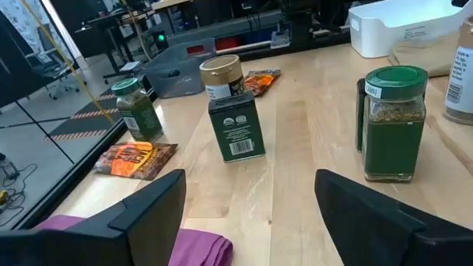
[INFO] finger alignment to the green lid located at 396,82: 13 cm right, then 3 cm up
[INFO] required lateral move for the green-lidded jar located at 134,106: left
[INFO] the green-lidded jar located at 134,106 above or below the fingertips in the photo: above
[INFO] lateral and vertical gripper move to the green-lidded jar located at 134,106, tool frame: 16 cm left, then 3 cm down
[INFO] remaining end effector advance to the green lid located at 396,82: 11 cm
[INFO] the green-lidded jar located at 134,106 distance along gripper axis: 30 cm
